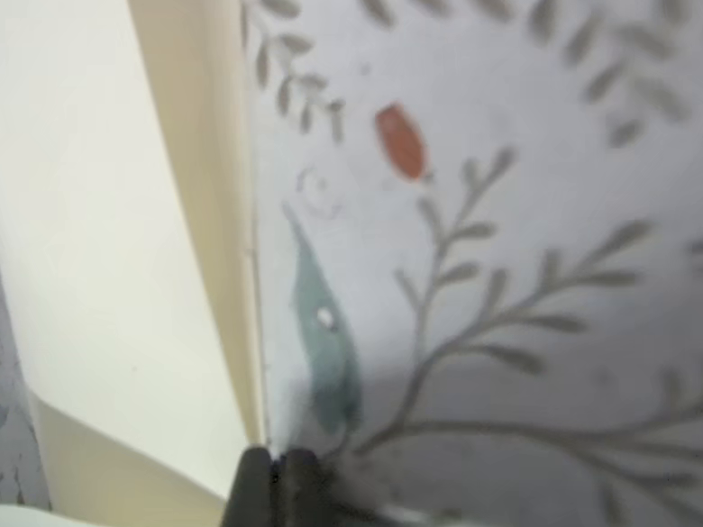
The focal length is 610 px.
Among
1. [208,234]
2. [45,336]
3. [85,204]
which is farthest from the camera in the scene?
[45,336]

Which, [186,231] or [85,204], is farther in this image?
[85,204]

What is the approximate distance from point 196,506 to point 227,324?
0.04m

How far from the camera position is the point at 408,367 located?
0.09m

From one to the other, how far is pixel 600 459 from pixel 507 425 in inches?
0.40

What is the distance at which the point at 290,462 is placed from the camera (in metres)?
0.09

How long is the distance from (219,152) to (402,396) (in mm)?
48

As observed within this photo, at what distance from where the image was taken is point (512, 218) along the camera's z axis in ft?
0.23

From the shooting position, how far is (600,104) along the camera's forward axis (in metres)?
0.06

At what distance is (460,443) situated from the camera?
0.269ft

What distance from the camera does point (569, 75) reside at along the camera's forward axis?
2.40 inches

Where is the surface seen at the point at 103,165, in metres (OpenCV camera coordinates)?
(-0.057, -0.021, 0.133)

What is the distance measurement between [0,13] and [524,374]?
0.553 feet

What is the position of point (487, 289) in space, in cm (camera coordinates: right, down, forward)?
(1.5, 0.2, 7.4)

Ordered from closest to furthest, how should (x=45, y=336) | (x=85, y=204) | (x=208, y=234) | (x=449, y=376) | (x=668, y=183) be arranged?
(x=668, y=183) < (x=449, y=376) < (x=208, y=234) < (x=85, y=204) < (x=45, y=336)

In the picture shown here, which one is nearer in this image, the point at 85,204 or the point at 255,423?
the point at 255,423

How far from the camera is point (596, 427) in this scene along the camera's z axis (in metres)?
0.07

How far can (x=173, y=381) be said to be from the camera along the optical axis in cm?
13.1

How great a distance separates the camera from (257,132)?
94 millimetres

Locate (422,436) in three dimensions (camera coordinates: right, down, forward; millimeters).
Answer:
(9, 20, 86)

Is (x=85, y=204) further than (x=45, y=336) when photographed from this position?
No
